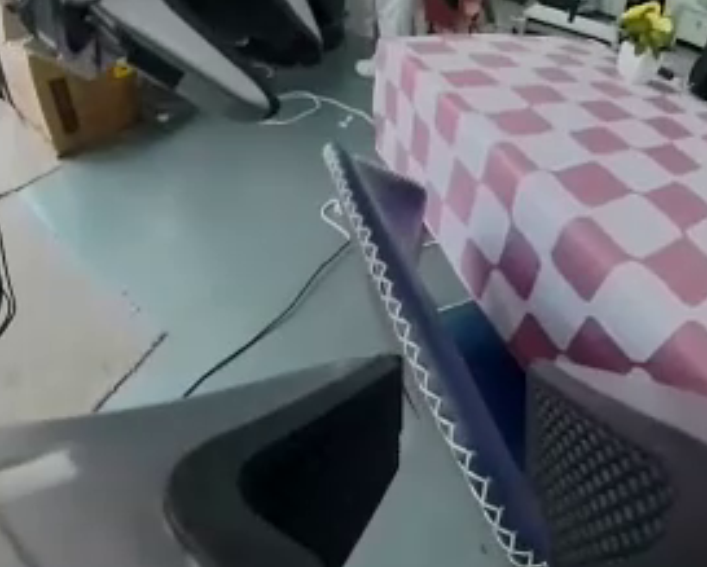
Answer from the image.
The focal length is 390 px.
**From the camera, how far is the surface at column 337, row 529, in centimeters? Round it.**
11 centimeters

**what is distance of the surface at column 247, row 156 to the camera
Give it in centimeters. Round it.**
163 centimeters

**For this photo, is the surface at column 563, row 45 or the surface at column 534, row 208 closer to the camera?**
the surface at column 534, row 208

